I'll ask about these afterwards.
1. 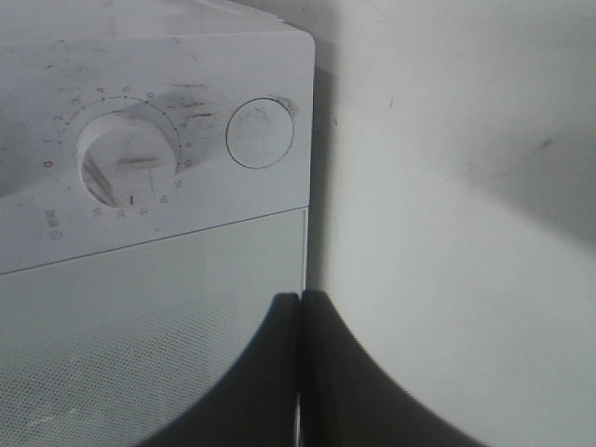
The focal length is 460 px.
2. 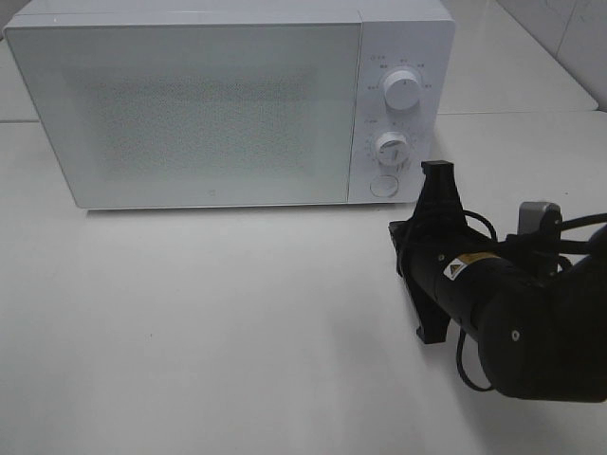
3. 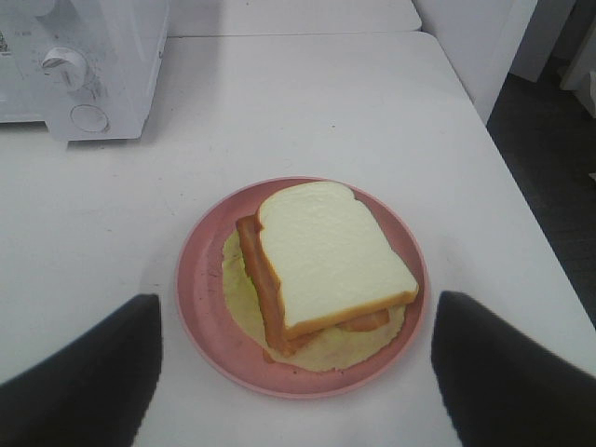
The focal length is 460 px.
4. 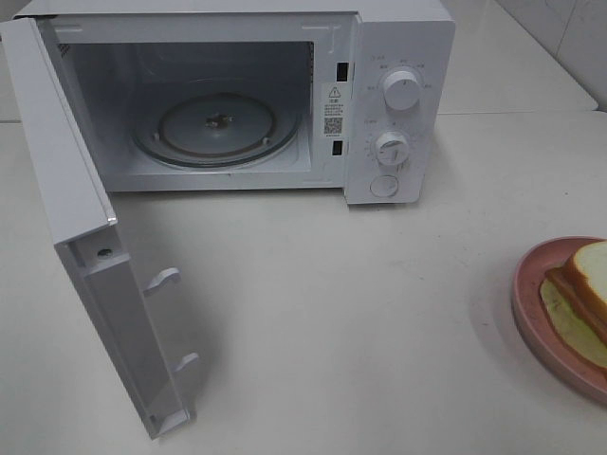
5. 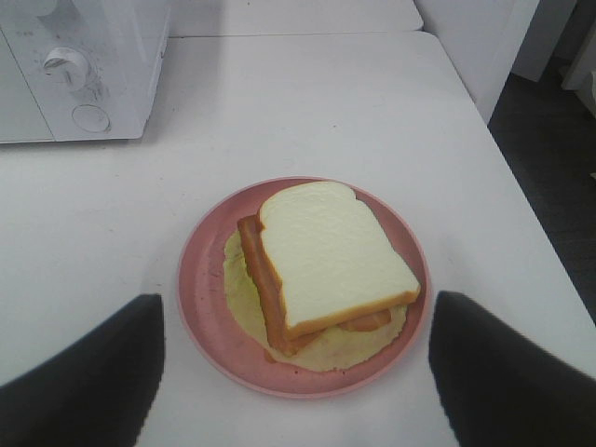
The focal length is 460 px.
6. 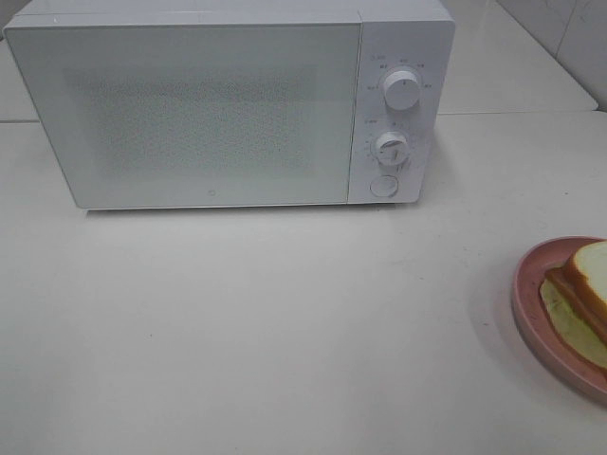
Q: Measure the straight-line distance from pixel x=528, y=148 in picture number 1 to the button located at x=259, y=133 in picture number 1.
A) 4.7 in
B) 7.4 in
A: A)
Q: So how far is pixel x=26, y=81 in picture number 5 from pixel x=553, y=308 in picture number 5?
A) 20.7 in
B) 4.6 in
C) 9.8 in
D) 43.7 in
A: A)
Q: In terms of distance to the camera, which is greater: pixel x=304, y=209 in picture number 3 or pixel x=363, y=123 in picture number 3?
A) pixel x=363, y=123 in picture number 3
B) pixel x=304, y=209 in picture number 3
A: A)
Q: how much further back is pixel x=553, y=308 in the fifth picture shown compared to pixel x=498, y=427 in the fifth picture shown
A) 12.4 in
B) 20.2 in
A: A)
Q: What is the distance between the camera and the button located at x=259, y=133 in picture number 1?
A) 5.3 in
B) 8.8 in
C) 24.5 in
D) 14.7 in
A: B)
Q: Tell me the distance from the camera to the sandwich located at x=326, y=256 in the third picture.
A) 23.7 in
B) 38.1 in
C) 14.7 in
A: C)
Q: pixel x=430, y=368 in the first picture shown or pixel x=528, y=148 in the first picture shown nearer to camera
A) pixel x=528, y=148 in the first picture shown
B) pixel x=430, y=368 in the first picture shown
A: A)
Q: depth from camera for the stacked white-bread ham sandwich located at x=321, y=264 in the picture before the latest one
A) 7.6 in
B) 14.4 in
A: B)
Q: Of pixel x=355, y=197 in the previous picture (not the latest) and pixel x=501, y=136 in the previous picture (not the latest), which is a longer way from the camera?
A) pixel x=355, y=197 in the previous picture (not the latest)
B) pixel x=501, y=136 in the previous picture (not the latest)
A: B)
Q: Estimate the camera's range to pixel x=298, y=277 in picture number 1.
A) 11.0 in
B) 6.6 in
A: A)
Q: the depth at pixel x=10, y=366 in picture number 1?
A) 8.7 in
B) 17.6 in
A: A)
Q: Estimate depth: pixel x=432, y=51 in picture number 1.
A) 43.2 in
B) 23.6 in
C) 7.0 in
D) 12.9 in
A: C)
